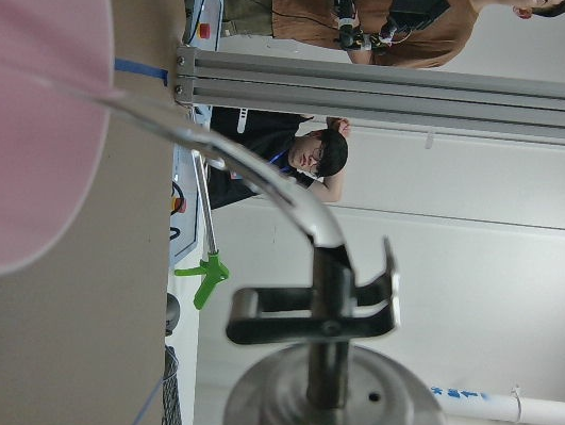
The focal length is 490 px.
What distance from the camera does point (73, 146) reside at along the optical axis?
120 mm

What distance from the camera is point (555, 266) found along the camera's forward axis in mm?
2601

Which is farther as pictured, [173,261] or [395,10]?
[395,10]

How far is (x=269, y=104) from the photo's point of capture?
0.566m

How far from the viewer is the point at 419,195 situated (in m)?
2.536

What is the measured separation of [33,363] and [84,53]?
11.31 inches

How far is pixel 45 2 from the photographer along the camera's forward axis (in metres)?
0.121

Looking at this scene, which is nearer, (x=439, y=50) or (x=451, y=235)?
(x=439, y=50)

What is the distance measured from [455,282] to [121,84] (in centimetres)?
249.2

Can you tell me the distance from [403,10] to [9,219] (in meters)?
1.179

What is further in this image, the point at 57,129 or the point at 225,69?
the point at 225,69

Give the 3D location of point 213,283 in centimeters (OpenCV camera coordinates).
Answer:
(-15.2, 15.7, 108.5)

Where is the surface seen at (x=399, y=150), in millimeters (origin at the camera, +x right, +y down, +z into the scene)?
(592, -313, 2487)

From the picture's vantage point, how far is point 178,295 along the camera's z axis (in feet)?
3.735

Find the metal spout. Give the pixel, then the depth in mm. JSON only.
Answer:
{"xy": [289, 195], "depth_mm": 213}

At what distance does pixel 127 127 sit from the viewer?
454 millimetres

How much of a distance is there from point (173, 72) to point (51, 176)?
1.554 ft

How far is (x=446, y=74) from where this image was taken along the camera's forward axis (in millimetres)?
545
